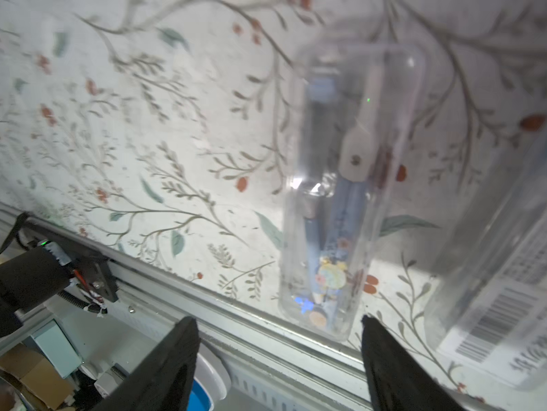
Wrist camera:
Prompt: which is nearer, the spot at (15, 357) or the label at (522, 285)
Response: The label at (522, 285).

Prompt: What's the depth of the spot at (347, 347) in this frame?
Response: That's 16.0 centimeters.

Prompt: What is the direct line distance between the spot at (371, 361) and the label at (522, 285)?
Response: Somewhere around 5.9 centimeters.

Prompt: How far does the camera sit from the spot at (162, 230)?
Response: The depth is 20.2 centimeters.

